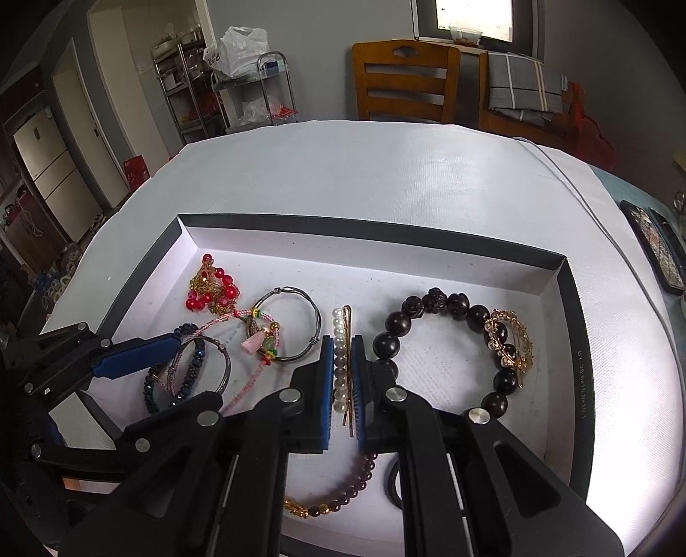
What's the depth to the white tablecloth at pixel 386,172?
Answer:
26 cm or so.
Is the camera more than 10 cm away from point 374,393? Yes or no?
Answer:
no
Straight-line distance, the pearl hairpin at pixel 341,360 to point 151,269?
Answer:
It comes to 17 cm.
Determine whether point 188,138 or the pearl hairpin at pixel 341,360 is closer to the camera.
Answer:
The pearl hairpin at pixel 341,360 is closer.
Can you tell me whether point 353,321 or point 460,366 is closer to the camera?
Answer:
Point 460,366 sits closer.
Along the viewing direction, how far away is point 308,144?
Answer:
About 34 cm.
Kindly provide the distance between the white tablecloth at pixel 386,172 and point 308,144.
Answer:
I get 14 cm.
